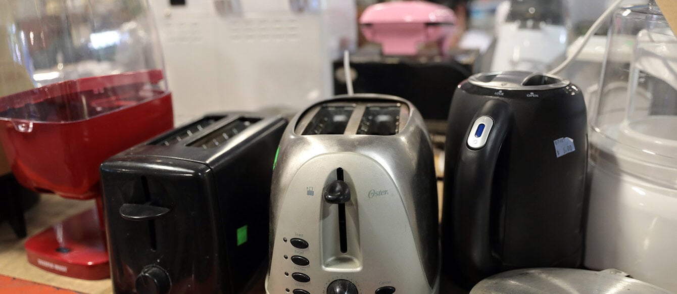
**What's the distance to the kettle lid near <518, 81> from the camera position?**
About 0.69 m.

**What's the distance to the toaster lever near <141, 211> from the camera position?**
About 0.65 m.

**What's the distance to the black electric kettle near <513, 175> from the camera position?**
About 0.65 m.

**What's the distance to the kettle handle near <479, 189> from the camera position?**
About 0.64 m.

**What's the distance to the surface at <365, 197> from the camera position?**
About 0.60 m.

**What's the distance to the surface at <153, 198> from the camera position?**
About 0.67 m.

